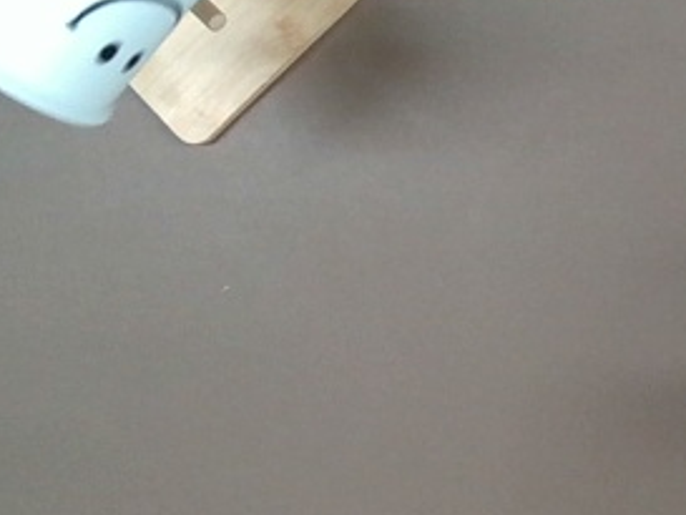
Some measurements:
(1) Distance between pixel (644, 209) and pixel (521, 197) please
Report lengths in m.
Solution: 0.077m
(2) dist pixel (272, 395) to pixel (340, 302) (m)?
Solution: 0.076m
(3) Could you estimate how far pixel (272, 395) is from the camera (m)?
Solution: 0.648m
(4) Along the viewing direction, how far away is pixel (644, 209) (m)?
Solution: 0.586m
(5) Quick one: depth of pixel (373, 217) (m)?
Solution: 0.623m
